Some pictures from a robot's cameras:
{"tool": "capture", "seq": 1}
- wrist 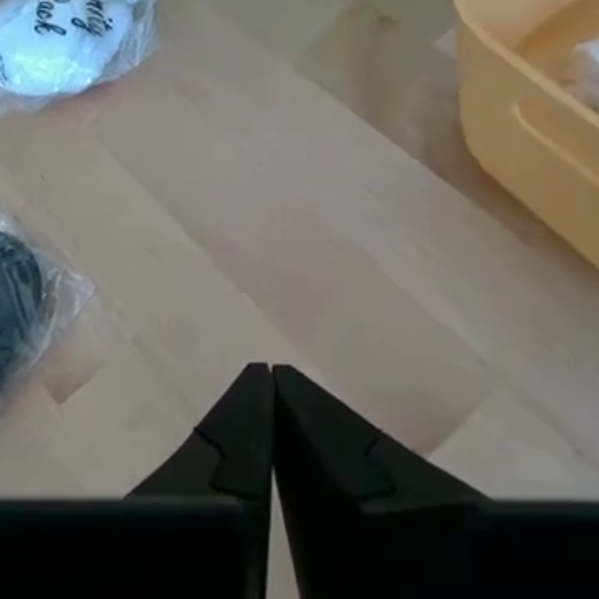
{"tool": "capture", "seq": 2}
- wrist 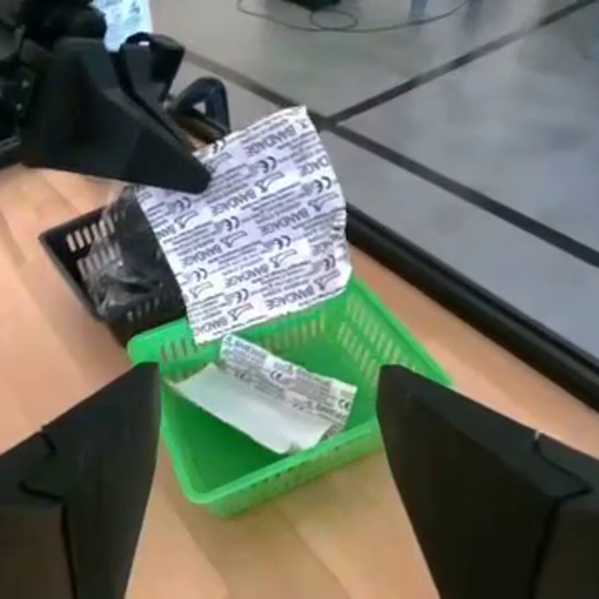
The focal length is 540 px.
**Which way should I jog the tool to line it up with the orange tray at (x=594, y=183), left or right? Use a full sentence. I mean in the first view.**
For alignment with the orange tray at (x=594, y=183), the direction of travel is right.

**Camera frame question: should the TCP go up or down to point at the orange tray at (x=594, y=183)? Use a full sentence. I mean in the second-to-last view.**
Per the wrist feed, pointing the jaws at the orange tray at (x=594, y=183) needs a move up.

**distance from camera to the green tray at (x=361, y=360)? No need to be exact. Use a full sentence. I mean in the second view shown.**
The distance between the lens and the green tray at (x=361, y=360) is 14 inches.

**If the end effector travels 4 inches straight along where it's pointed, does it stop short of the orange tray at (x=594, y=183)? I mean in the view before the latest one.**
No

